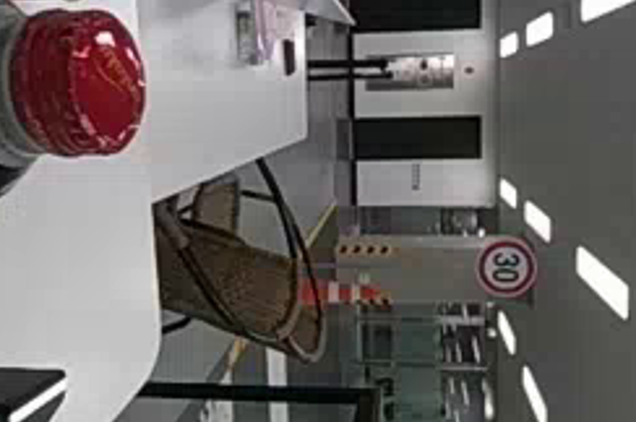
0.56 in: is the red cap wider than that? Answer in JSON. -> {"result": true}
